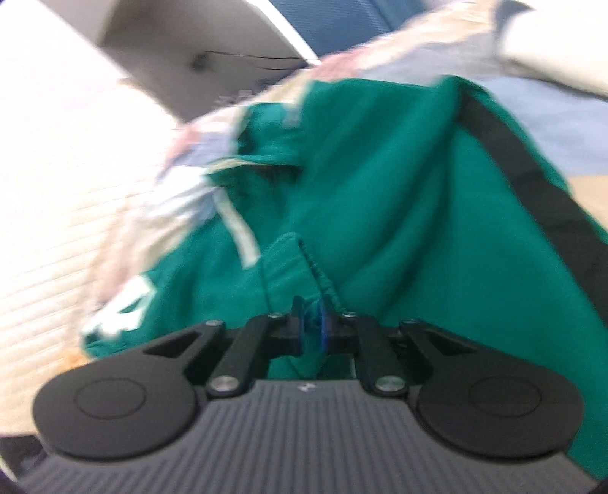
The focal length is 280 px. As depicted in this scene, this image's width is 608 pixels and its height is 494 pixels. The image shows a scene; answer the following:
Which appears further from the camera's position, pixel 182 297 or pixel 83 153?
pixel 83 153

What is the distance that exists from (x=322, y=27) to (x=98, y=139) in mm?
1070

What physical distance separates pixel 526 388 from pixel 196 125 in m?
0.950

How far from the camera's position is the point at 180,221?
584mm

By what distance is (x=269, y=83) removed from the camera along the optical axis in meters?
1.321

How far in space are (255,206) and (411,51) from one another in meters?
0.361

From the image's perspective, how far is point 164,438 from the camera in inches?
1.45

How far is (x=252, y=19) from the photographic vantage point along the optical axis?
1020mm

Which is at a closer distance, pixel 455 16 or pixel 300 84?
pixel 455 16

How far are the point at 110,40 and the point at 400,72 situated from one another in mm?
1440

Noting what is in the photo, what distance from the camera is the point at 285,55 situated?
1173mm

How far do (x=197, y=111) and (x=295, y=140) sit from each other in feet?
3.827

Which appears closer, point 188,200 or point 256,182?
point 256,182

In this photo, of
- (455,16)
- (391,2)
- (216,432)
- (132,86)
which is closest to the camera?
(216,432)

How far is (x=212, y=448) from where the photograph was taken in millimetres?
38

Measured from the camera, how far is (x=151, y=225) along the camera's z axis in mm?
561

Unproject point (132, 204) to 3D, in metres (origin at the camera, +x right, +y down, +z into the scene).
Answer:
(-0.681, -0.135, 0.926)

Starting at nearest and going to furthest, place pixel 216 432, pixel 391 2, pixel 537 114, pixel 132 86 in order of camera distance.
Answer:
pixel 216 432, pixel 537 114, pixel 132 86, pixel 391 2

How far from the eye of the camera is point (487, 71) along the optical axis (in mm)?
227

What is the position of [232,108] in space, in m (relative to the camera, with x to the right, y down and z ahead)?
(-0.246, -0.418, 0.809)

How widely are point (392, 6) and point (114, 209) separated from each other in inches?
81.72

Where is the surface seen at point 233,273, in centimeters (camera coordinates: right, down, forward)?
(-9.6, 4.3, 34.5)

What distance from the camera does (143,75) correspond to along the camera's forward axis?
1.020 metres
